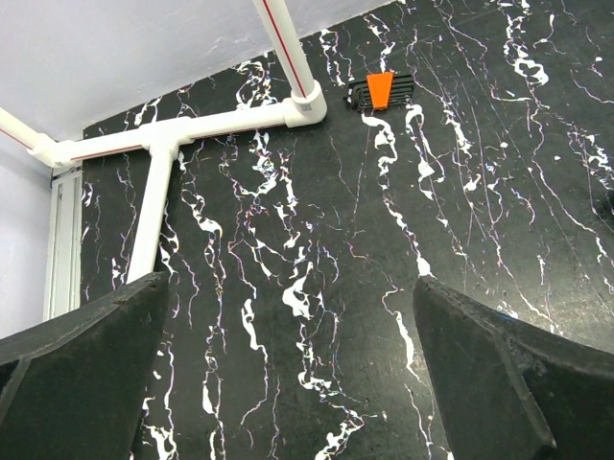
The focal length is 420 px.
As far as I can tell, point (70, 300) is 0.499 metres from the camera.
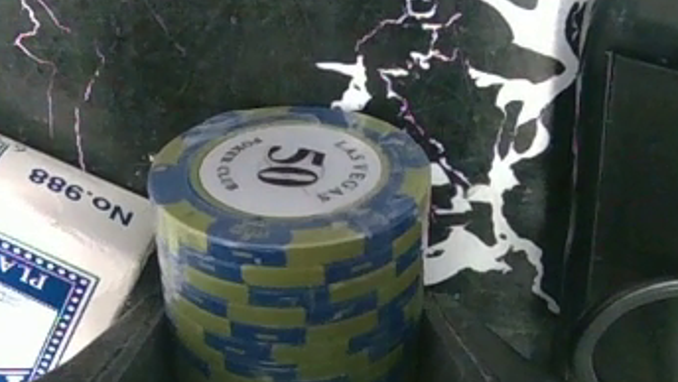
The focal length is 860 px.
As far as I can tell, point (168, 270) is 0.121 metres from the camera.
